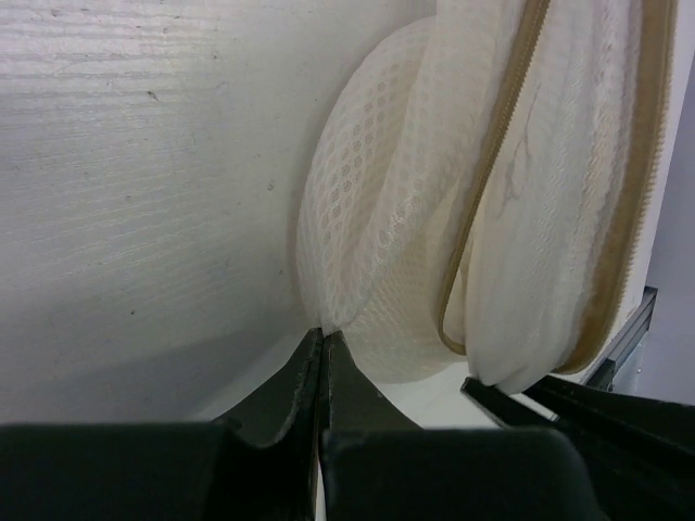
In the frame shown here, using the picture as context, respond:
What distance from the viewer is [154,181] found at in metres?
0.113

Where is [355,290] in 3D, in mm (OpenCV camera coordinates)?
(0, 9, 148)

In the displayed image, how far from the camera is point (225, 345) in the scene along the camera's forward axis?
5.51 inches

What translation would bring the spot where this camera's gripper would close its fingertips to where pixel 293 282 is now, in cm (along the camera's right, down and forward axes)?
(-1.4, -1.8, 0.6)

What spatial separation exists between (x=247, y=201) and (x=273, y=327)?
0.047 meters

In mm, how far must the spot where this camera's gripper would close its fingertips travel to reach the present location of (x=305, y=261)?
27

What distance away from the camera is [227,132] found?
4.89 inches

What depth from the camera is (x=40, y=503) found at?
0.098 ft

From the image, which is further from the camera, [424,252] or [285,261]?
[424,252]

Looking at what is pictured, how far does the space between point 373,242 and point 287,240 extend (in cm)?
3.0

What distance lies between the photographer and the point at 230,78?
12.1 centimetres

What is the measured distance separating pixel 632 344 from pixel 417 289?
59.8 cm

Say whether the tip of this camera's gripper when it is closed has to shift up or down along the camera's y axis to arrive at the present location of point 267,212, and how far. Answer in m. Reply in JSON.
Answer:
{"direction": "up", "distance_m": 0.042}

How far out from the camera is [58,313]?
104 mm

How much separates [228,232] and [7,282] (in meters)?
0.056

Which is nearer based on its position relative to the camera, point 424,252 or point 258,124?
point 258,124

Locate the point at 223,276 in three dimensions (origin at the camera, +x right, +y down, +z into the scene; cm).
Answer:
(-4.2, 0.4, 13.4)

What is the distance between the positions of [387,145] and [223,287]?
7.4 centimetres

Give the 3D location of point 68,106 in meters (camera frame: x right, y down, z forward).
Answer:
(-0.066, -0.036, 0.096)

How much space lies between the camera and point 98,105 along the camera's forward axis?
100mm

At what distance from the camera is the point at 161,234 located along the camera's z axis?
0.386ft

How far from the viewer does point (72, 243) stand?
0.103 meters

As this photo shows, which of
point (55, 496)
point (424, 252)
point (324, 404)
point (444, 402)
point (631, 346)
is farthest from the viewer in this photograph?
point (631, 346)

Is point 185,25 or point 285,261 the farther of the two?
point 285,261

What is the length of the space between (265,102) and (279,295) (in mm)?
65

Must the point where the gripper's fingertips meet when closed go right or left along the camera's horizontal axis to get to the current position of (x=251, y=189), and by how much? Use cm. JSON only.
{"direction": "left", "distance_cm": 2.4}

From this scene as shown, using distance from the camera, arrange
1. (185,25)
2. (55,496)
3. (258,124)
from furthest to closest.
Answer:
1. (258,124)
2. (185,25)
3. (55,496)
